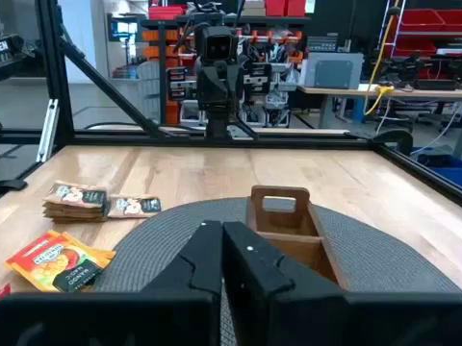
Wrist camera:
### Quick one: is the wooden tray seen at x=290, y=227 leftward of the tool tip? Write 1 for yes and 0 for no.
0

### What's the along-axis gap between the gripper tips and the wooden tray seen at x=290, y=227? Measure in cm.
~25.1 cm

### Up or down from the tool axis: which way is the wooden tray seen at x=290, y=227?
down

